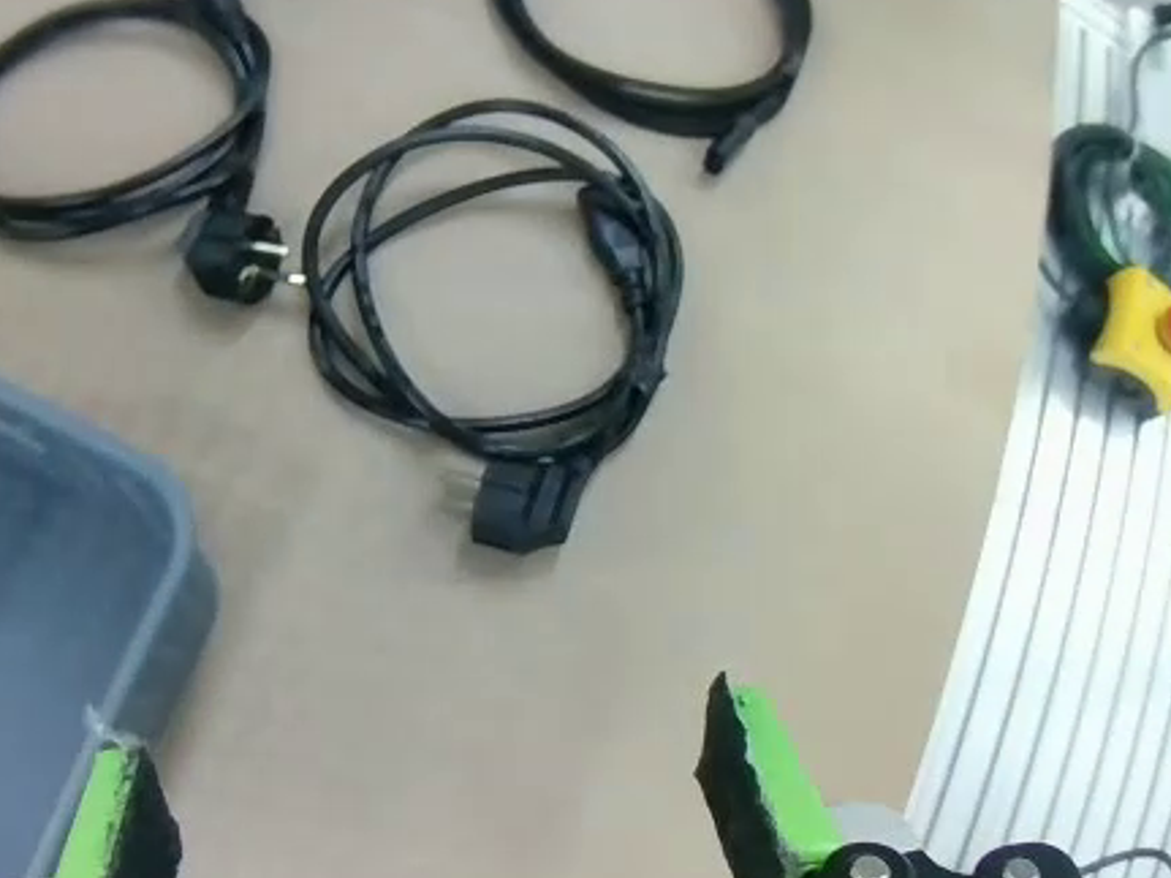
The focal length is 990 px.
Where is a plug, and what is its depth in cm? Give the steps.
Pixel: (525, 501)
Endpoints: (475, 510), (578, 503)
Apparent size = √((578 - 475)² + (510 - 503)²) = 103 px
Actual size ≈ 4.1 cm
Depth = focal length × actual size / apparent size = 990 × 4.1 / 103 = 39.4 cm
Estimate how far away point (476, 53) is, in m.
0.439
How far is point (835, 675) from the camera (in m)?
0.393
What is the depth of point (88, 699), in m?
0.365
